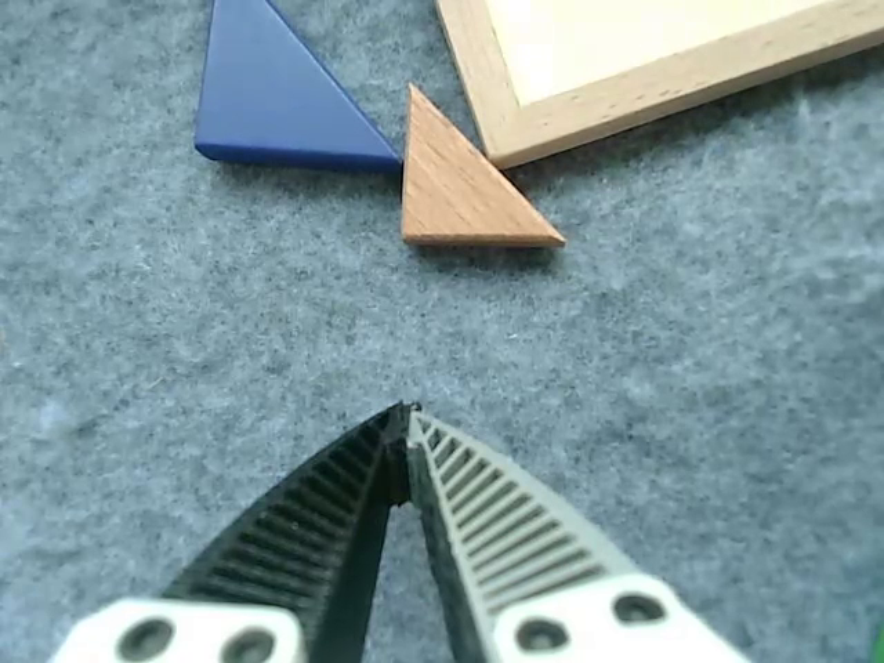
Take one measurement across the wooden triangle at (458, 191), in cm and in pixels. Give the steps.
True size: about 2.4 cm
Endpoints: (407, 243), (488, 162)
Size in the image = sqrt((488 - 407)^2 + (243 - 162)^2) = 115 px
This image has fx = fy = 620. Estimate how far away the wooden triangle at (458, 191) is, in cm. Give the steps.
Depth = focal length * true size / size in the image = 620 * 2.4 / 115 = 12.9 cm
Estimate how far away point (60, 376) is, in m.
0.148
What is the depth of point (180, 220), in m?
0.147
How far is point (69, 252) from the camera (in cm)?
15.0
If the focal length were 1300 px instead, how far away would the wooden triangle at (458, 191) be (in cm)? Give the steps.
Depth = focal length * true size / size in the image = 1300 * 2.4 / 115 = 27.1 cm
